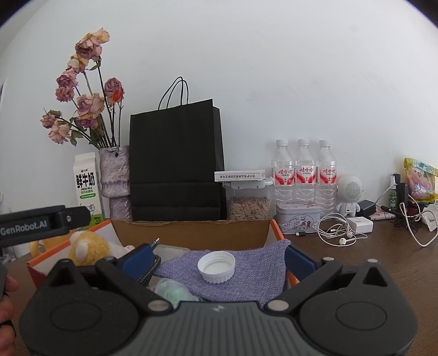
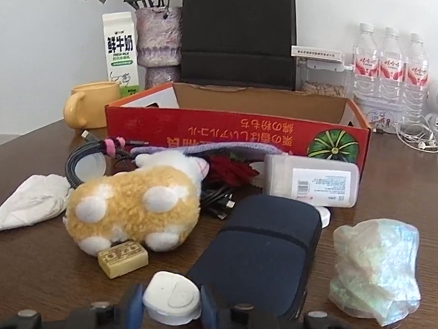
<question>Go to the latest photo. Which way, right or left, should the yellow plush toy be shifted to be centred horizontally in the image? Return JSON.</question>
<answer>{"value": "right"}</answer>
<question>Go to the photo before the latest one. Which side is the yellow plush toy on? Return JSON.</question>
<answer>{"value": "left"}</answer>
